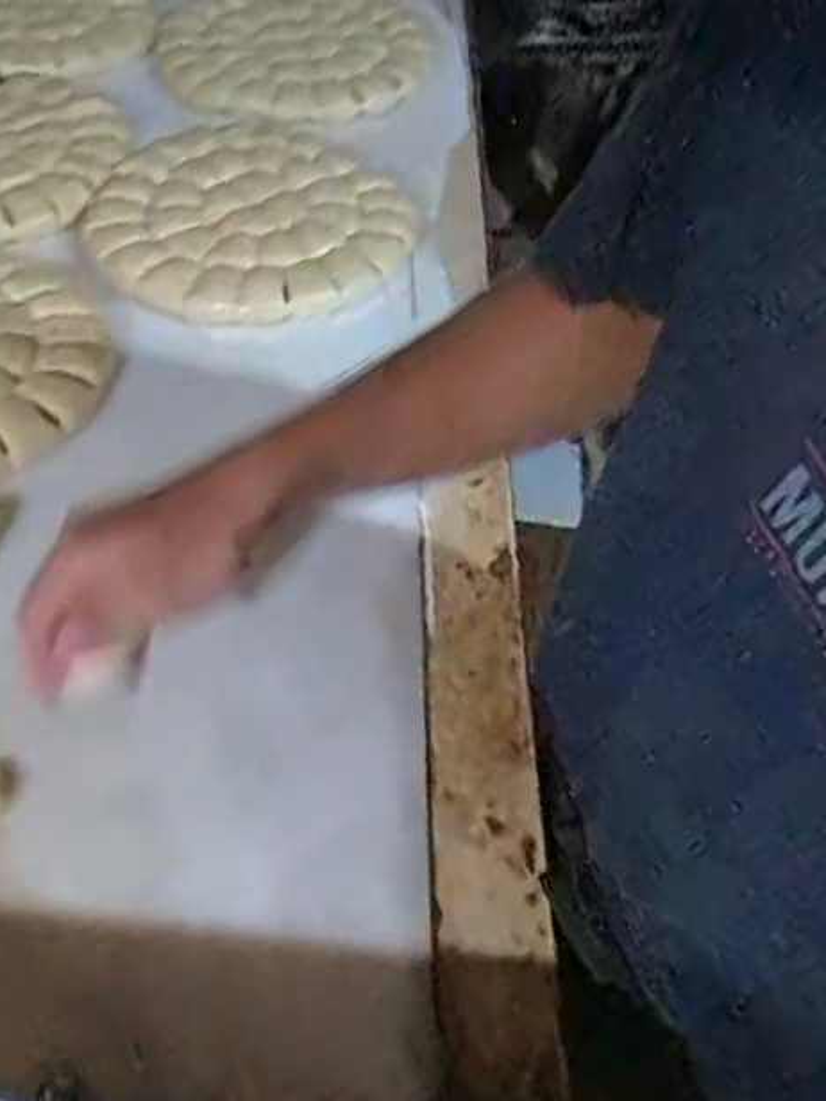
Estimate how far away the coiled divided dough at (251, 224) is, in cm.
90.3
